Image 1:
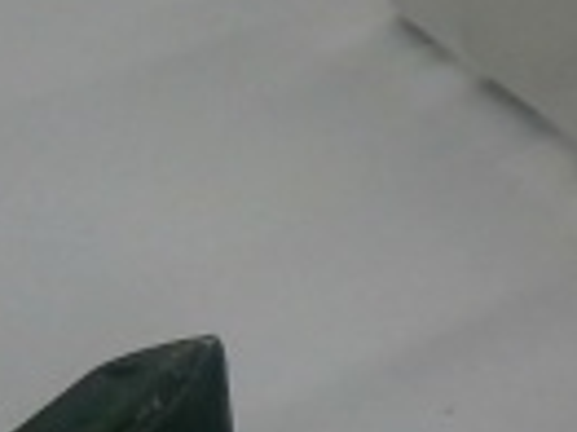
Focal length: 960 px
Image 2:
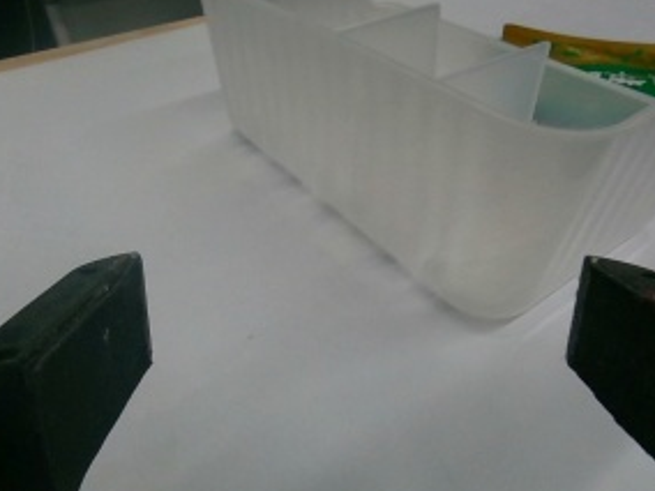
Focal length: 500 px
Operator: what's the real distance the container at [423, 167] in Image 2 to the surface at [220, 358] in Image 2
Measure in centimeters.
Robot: 10.5
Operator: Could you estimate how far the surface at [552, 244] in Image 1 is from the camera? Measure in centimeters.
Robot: 22.2
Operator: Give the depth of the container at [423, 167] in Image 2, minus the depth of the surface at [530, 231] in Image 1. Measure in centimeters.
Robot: -4.4
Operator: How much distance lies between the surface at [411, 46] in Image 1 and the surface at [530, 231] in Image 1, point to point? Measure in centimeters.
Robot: 9.8
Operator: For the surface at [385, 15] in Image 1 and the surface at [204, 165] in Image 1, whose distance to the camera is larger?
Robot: surface at [385, 15] in Image 1
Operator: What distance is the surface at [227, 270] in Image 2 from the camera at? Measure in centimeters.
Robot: 22.7
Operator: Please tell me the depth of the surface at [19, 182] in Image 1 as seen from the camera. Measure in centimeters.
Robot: 28.7
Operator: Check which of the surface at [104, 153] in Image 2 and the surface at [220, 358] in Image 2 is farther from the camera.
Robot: surface at [104, 153] in Image 2
